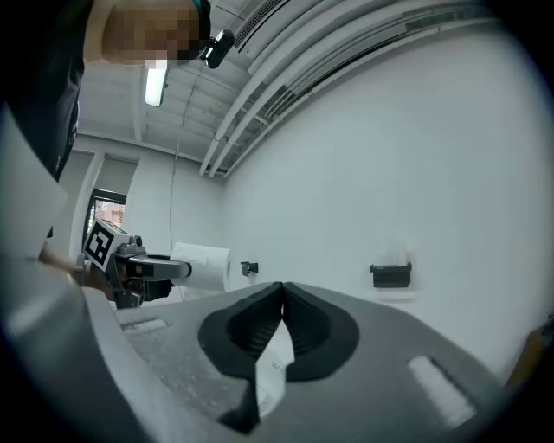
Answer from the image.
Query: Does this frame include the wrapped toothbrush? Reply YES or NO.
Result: NO
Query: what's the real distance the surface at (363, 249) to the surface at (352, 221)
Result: Close to 15.7 centimeters.
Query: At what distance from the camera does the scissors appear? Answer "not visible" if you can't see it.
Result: not visible
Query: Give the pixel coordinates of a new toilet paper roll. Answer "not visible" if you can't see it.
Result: (203, 264)
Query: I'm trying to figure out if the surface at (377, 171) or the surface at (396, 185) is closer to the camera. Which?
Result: The surface at (396, 185) is closest.
